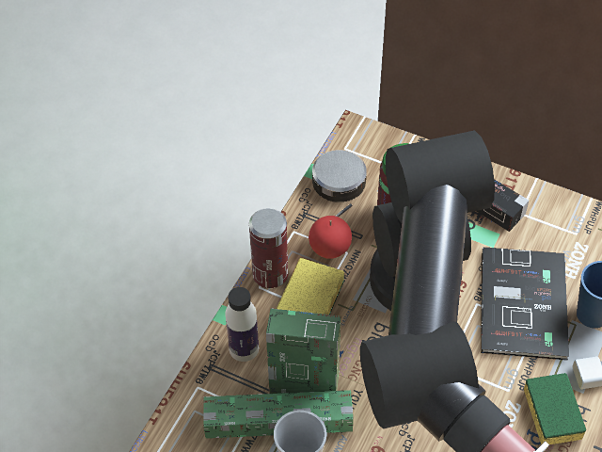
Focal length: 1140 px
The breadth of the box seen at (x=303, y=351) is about 0.1 m.
